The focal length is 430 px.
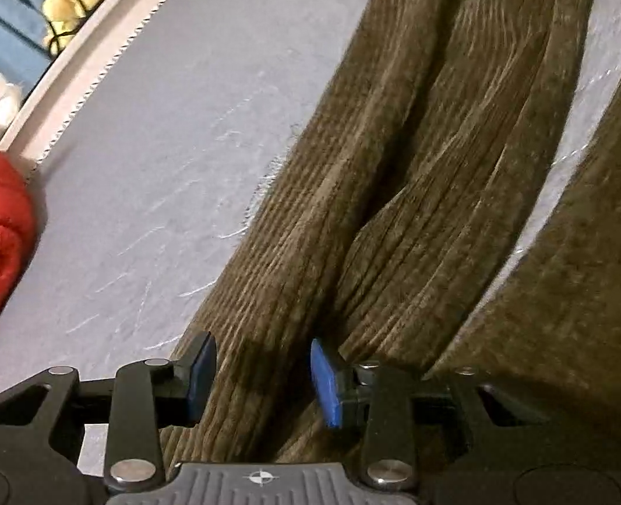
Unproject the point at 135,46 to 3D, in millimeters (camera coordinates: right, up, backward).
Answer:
(-420, 507, -934)

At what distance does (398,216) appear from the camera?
0.180 metres

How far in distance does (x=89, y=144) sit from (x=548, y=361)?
2.668ft

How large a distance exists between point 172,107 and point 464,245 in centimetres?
45.0

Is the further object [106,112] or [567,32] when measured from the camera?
[106,112]

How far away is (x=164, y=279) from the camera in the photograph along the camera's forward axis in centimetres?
30.8

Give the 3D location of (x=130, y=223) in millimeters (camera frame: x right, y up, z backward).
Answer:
(-175, 29, -404)

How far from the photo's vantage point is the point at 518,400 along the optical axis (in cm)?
7.8

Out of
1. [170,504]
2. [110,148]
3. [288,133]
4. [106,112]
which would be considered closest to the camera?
[170,504]

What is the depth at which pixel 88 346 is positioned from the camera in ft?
1.119

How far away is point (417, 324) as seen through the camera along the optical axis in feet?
0.471

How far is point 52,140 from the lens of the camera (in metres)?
1.024

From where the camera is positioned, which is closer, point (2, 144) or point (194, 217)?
point (194, 217)

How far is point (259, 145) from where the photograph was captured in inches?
12.20

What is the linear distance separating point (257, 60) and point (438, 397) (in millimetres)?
388

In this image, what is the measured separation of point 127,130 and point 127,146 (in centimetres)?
5.4

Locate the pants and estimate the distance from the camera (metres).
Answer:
(413,176), 0.180 metres

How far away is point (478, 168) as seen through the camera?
0.542 feet
